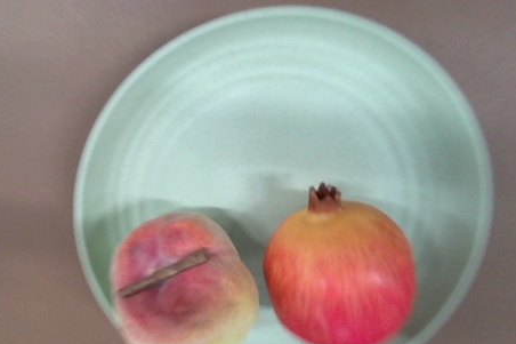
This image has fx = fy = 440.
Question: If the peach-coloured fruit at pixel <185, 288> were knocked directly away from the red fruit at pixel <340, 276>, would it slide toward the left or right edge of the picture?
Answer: left

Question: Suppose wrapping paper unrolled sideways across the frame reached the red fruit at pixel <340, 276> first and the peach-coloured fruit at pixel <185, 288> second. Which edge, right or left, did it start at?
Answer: right

